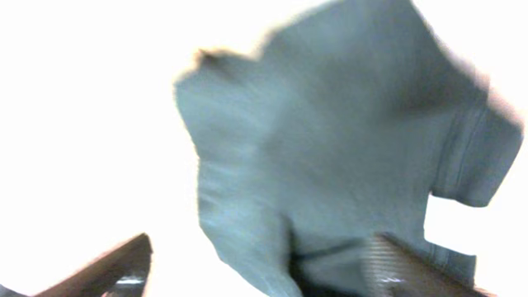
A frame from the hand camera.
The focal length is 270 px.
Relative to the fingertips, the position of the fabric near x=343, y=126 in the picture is higher.
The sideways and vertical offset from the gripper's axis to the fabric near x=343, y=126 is 0.058 m to the right and 0.005 m up.
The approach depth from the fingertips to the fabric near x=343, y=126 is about 0.110 m.
